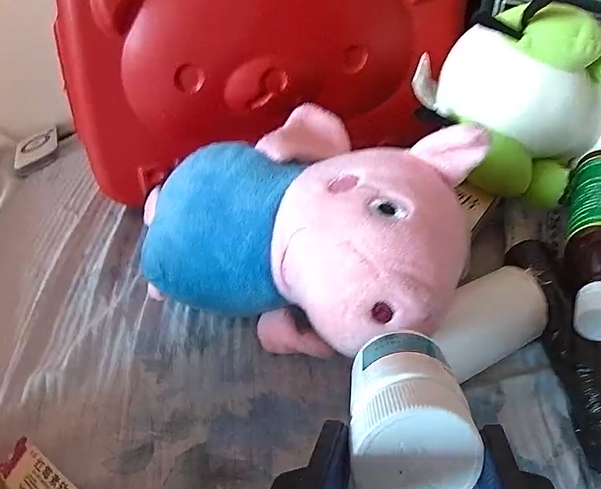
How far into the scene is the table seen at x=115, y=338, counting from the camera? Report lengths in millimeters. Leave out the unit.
263

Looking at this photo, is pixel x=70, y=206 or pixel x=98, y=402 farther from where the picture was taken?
pixel x=70, y=206

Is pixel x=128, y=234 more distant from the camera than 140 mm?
Yes

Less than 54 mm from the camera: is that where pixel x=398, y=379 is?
No

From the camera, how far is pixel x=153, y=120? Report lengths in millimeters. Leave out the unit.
292

